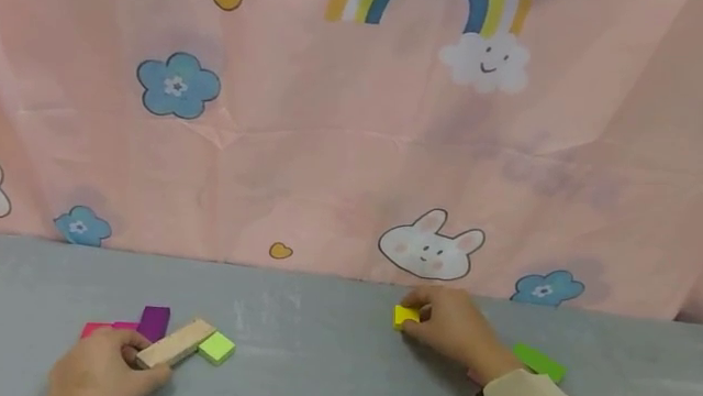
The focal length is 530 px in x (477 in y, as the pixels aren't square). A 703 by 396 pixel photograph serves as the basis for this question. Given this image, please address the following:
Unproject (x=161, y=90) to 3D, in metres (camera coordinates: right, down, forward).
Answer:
(-0.199, -0.124, 0.541)

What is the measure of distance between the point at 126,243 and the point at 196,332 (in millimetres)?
187

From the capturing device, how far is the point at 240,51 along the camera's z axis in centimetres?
51.7

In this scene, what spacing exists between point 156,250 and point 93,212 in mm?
97

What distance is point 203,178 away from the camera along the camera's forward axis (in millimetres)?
614

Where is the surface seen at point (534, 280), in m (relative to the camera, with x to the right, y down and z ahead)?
(0.231, 0.117, 0.701)

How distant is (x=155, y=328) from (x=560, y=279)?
1.647ft

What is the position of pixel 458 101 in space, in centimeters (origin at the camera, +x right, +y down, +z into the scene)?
(10.6, -10.7, 55.3)

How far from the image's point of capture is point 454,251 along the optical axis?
0.680m

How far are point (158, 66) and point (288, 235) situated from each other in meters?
0.278

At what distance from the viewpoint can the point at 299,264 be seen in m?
0.701

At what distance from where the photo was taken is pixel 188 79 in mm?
538

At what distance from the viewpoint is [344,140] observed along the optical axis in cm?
58.7

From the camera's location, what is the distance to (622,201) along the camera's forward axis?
0.622 metres

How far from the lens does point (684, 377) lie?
66.3cm

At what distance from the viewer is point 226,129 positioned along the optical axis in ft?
1.878
